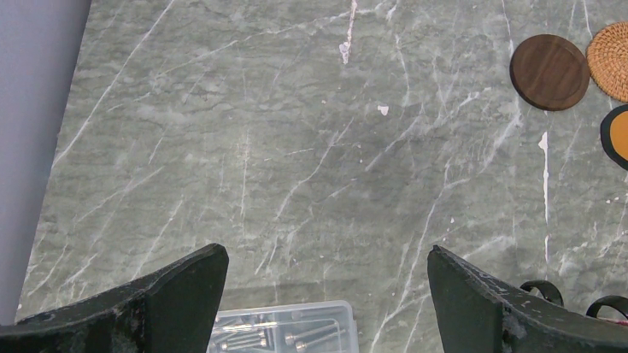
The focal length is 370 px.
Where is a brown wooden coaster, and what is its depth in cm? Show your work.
Pixel: (548, 66)
Endpoints: (520, 43), (578, 101)
Size in pixels = √((578 − 520)² + (101 − 43)²) = 82 px
Physical size ≈ 9.0 cm
Distance from the camera = focal length × physical size ÷ size in pixels = 370 × 9.0 ÷ 82 = 40.6 cm
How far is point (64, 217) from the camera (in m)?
0.353
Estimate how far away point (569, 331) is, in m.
0.065
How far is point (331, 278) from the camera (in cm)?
35.9
